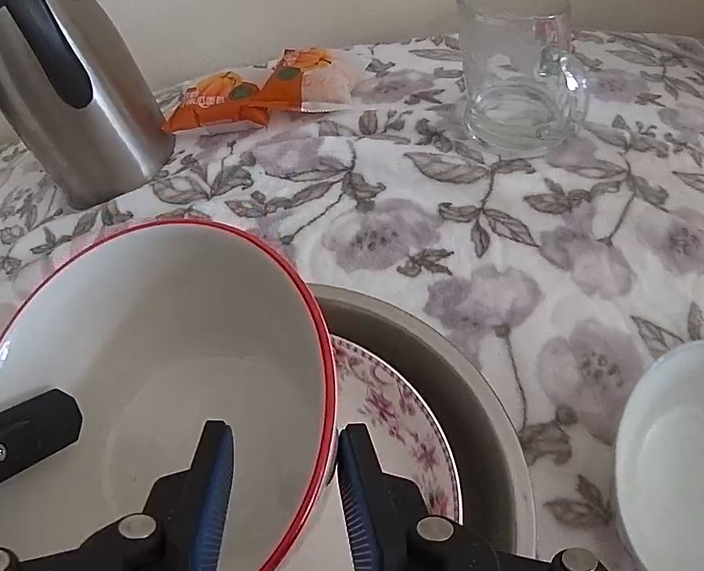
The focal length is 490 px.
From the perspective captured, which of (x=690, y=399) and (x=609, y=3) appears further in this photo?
(x=609, y=3)

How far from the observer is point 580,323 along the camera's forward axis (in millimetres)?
252

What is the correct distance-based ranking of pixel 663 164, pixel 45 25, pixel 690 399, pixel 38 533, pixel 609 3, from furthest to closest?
pixel 609 3
pixel 663 164
pixel 45 25
pixel 690 399
pixel 38 533

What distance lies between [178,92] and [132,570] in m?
0.548

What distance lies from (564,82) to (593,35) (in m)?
0.276

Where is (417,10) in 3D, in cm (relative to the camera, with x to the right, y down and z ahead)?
(8.4, -31.0, 48.7)

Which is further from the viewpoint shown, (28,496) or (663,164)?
(663,164)

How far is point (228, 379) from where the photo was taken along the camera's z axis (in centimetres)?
15.5

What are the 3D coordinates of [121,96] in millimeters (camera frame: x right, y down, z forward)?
(-191, -165, 360)

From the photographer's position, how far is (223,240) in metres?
0.128

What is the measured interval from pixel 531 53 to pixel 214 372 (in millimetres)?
267

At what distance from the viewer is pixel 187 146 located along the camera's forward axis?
0.431 metres

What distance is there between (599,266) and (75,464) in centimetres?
28.7

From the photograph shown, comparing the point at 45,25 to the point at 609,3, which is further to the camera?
the point at 609,3

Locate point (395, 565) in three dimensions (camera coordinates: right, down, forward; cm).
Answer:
(0.9, 4.6, 7.1)

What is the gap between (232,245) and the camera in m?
0.128

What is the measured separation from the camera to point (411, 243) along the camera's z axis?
308 millimetres

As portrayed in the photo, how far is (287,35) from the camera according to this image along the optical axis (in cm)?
51.1

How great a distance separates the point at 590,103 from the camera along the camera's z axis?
364mm

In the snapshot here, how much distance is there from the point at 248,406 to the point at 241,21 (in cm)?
49.3

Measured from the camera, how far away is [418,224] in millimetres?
317

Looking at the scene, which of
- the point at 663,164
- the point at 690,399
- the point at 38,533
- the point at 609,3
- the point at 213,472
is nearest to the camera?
the point at 213,472

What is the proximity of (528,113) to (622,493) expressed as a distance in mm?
254
